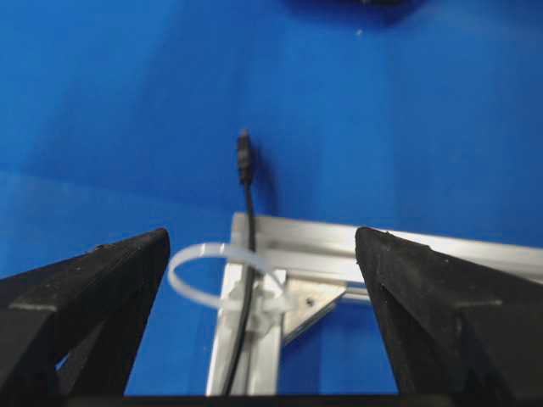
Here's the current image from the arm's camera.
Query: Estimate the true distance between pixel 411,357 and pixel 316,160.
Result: 21.2 centimeters
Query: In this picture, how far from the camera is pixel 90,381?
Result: 11.7 centimeters
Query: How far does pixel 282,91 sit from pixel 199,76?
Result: 5.3 centimeters
